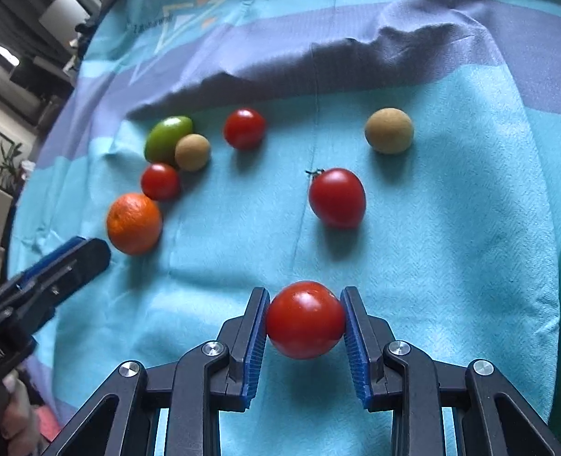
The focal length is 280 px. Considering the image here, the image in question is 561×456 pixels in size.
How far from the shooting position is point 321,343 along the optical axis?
0.097m

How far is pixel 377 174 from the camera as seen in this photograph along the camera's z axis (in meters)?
0.148

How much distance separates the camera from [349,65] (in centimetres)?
15.5

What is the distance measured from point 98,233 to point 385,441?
22.9 centimetres

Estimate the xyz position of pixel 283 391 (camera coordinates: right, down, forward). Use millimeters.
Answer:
(0, 79, 122)

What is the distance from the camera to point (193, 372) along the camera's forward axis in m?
0.069

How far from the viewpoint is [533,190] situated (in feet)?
0.262

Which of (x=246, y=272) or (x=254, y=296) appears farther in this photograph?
(x=246, y=272)

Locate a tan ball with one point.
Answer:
[192, 151]

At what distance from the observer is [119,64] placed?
0.365 metres

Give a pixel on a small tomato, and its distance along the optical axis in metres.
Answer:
[160, 180], 0.186 metres

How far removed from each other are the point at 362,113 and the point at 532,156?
10.4 cm

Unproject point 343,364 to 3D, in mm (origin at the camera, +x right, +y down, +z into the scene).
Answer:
(28, 62, 117)

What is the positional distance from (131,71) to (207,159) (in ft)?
0.951

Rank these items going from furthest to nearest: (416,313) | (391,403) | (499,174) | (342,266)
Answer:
(342,266) > (416,313) > (499,174) > (391,403)

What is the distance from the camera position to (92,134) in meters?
0.289

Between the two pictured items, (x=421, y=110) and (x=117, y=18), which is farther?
(x=117, y=18)

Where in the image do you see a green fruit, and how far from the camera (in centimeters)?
[168, 137], 19.3 centimeters

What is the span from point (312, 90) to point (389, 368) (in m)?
0.166

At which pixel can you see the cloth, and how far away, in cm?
(444, 228), 12.0 cm

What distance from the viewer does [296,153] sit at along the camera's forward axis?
0.567 feet
